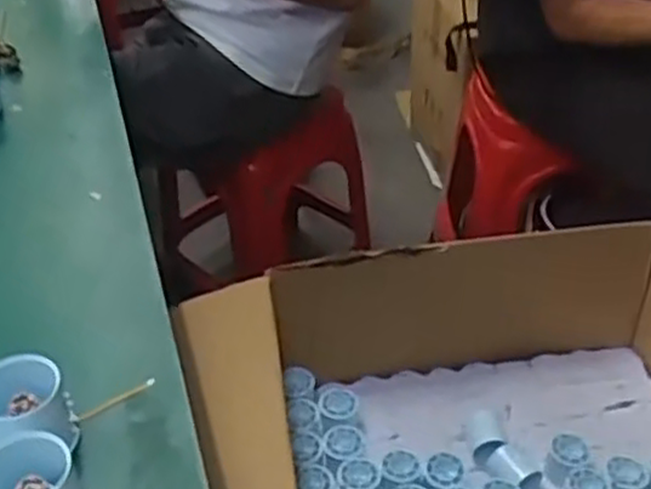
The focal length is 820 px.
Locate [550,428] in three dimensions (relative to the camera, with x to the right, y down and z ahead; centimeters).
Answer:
(33.4, 27.3, 121.4)

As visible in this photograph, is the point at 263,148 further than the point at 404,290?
Yes

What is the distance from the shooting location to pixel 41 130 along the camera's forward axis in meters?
0.899

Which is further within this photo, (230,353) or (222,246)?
(222,246)

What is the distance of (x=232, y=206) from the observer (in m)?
1.525

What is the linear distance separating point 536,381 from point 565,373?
0.192 ft

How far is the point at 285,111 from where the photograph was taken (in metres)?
1.393

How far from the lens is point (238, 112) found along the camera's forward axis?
1.343m

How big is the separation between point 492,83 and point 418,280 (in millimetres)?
453

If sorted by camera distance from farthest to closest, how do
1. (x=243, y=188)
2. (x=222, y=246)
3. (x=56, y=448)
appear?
(x=222, y=246) → (x=243, y=188) → (x=56, y=448)

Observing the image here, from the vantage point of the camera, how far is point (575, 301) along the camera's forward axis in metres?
1.324

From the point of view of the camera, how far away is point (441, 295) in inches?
49.82

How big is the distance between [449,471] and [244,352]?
0.313 m

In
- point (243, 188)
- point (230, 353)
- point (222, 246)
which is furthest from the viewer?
point (222, 246)

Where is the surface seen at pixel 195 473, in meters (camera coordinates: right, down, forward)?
(-0.080, 0.141, 0.500)

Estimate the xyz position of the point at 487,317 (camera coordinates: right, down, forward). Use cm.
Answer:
(26.5, 11.9, 133.6)

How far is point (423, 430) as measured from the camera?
1195 millimetres

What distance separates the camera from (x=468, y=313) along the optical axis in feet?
4.332

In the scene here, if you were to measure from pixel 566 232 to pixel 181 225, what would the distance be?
3.046 ft

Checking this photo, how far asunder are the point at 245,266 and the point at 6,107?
0.791m

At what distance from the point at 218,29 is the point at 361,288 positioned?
0.485 m

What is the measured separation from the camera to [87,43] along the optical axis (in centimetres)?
105.1

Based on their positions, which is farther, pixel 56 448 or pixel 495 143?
pixel 495 143
